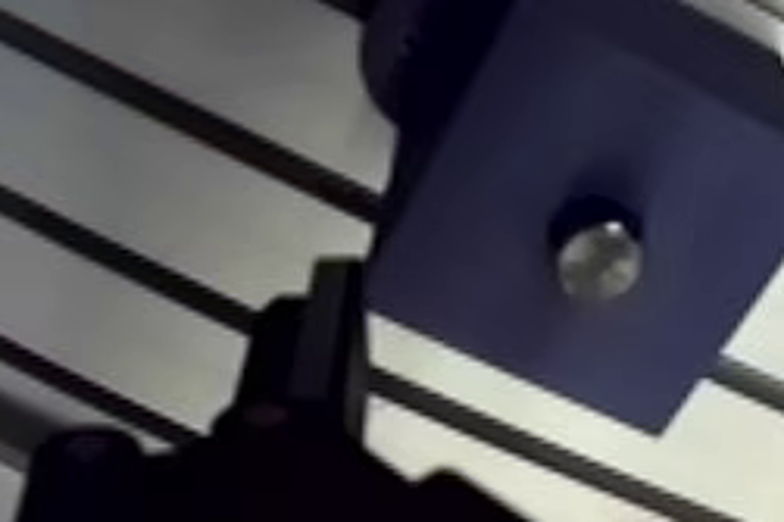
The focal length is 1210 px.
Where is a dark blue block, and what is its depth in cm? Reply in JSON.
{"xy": [591, 107], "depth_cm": 22.9}
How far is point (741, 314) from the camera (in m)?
0.24
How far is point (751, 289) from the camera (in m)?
0.24
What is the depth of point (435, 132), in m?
0.24
